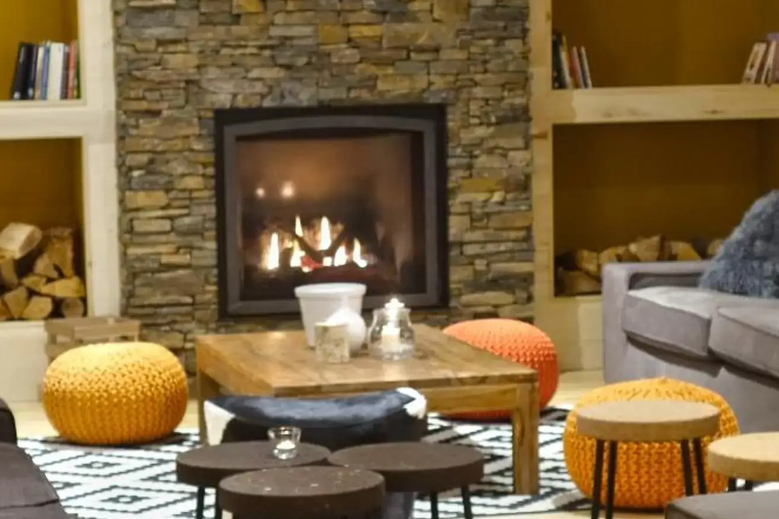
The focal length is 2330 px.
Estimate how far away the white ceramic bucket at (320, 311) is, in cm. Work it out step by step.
Edges: (294, 291), (366, 291)
Real size ~ 22.4 cm
Size in pixels = 366 - 294 = 72 px
Distance = focal length * real size / size in pixels = 2330 * 22.4 / 72 = 724.9 cm
